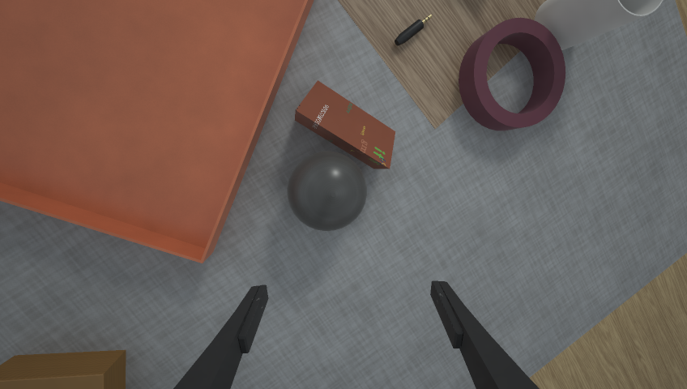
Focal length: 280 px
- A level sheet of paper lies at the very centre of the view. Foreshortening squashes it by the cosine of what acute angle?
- About 12°.
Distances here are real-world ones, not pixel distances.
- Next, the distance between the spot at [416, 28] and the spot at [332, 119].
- About 12.5 cm.
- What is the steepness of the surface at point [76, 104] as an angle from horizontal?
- About 0°.
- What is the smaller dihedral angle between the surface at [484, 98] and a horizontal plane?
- About 1°.
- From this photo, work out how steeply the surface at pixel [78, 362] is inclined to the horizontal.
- About 90°.
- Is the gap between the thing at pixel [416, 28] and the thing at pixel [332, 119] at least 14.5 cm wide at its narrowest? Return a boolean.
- False
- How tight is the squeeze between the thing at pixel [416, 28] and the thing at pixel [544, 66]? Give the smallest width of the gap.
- About 4.9 cm.
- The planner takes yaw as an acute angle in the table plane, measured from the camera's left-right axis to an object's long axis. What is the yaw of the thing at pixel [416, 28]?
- About 39°.
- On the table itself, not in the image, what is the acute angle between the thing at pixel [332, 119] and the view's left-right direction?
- About 30°.
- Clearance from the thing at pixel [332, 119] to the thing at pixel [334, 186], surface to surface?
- About 0.9 cm.
